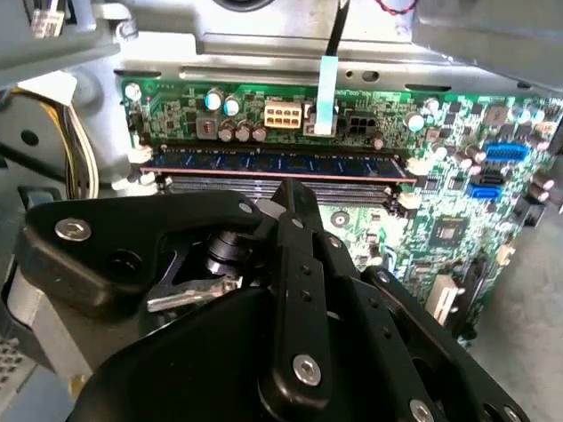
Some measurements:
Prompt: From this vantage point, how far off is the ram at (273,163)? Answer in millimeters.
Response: 179 millimeters.

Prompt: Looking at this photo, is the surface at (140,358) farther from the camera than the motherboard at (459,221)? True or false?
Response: False.

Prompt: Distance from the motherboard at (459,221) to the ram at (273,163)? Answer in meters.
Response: 0.13 meters.

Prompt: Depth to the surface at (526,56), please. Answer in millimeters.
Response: 94 millimeters.

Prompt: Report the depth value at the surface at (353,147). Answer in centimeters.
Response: 20 centimeters.

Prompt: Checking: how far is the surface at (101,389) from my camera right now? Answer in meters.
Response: 0.05 meters.

